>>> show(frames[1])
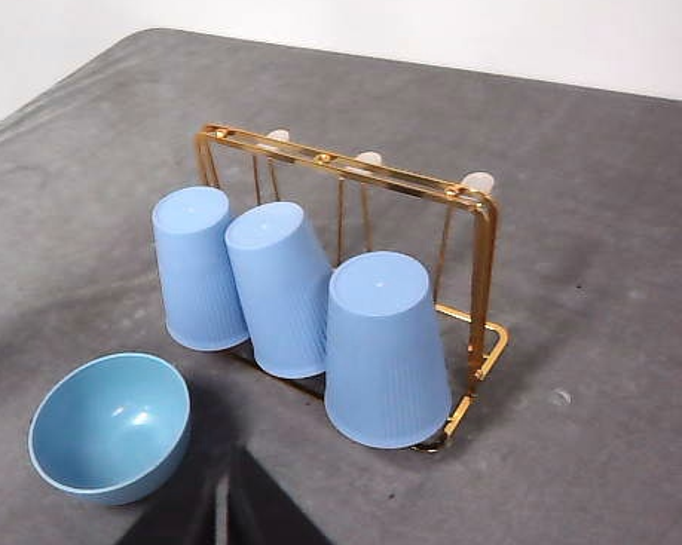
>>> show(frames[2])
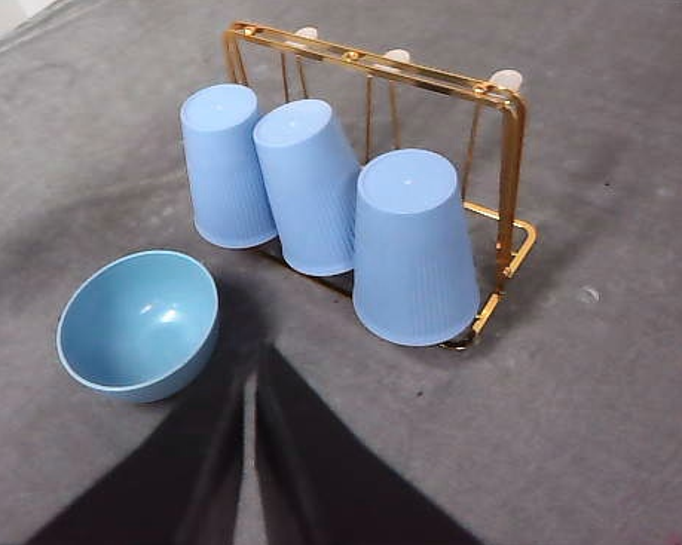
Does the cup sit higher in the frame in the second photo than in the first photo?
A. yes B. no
A
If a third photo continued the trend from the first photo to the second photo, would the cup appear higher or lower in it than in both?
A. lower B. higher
B
